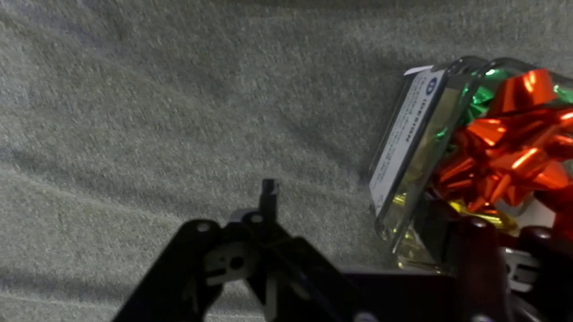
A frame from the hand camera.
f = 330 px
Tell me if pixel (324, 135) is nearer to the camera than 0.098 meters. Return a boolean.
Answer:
false
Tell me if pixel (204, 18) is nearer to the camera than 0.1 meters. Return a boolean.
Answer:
false
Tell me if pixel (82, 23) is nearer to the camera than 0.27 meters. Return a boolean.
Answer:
true
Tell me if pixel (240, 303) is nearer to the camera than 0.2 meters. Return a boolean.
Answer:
false
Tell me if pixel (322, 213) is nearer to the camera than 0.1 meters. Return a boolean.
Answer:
false
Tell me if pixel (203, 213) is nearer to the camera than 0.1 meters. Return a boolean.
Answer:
false
